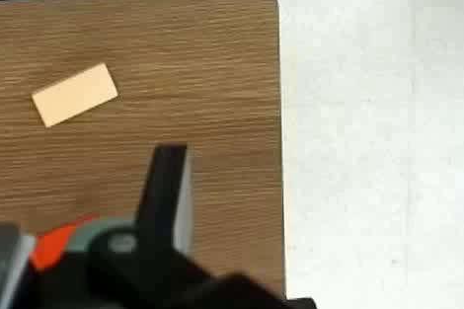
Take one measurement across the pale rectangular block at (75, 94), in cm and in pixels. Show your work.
True size ≈ 6.1 cm
Edges: (38, 111), (112, 79)
Apparent size = sqrt((112 - 38)^2 + (111 - 79)^2) = 81 px
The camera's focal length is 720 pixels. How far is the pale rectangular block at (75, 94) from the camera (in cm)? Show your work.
Depth = focal length * true size / apparent size = 720 * 6.1 / 81 = 54.2 cm
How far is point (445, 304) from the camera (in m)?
1.600
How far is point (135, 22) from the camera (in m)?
0.572
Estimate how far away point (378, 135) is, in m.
1.485
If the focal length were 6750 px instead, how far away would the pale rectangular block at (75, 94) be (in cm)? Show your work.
Depth = focal length * true size / apparent size = 6750 * 6.1 / 81 = 508.3 cm
